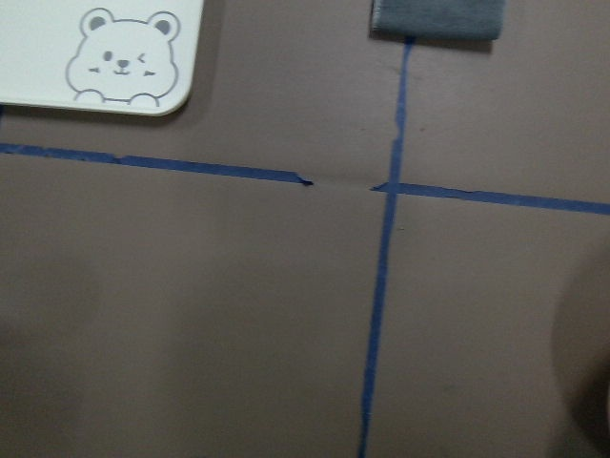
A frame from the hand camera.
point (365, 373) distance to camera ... 15.3 in
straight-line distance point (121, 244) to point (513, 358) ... 14.5 in
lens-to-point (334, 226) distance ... 15.9 in
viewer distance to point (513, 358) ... 15.1 in
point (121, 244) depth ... 16.3 in
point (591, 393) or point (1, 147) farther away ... Point (1, 147)
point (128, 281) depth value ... 16.1 in
